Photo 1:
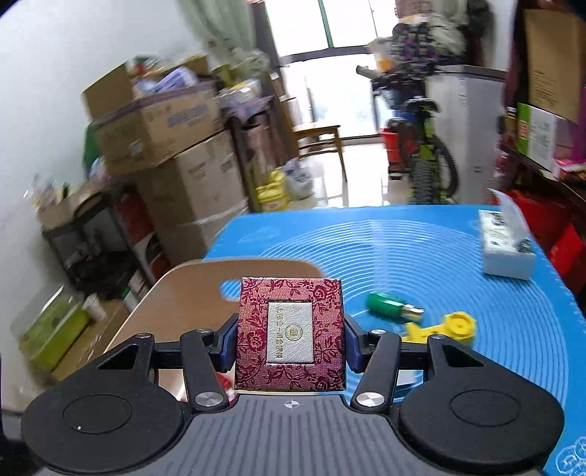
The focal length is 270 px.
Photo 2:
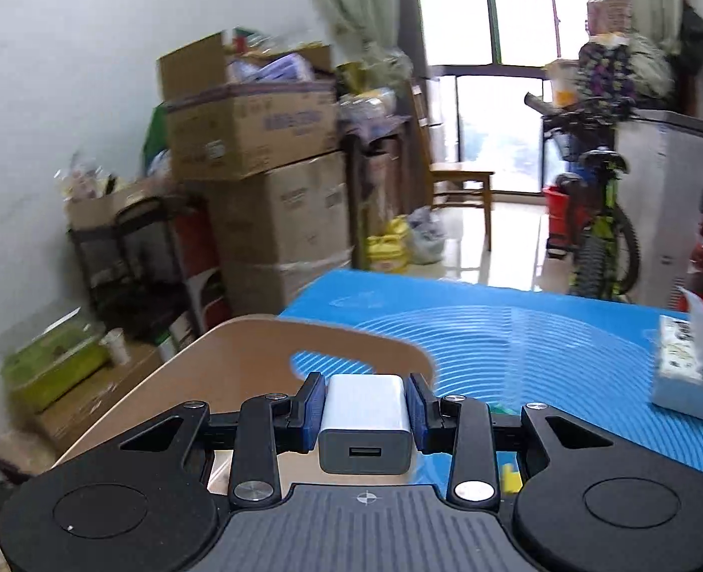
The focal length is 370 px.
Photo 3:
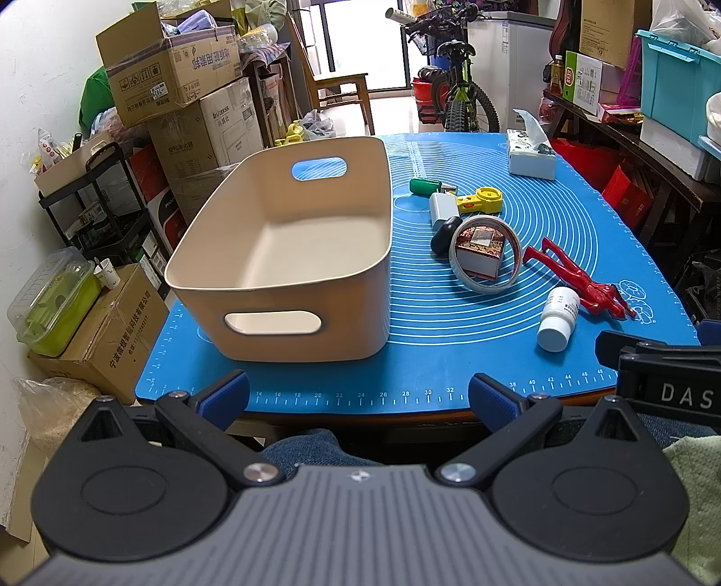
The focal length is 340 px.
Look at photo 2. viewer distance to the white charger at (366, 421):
10.6cm
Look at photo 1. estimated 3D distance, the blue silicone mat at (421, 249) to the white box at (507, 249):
15.8cm
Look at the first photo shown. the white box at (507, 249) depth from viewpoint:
31.5cm
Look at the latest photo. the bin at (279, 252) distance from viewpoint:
45.4cm
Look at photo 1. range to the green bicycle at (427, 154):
87.5cm
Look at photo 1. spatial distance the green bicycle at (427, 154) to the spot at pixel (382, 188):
95.8cm
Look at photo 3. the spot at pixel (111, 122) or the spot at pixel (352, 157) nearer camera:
the spot at pixel (352, 157)
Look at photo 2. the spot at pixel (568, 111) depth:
110.0cm
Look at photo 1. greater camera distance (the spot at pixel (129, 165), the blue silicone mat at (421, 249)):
the spot at pixel (129, 165)
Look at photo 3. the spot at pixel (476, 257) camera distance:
36.1cm
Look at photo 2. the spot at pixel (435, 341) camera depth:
47.0cm
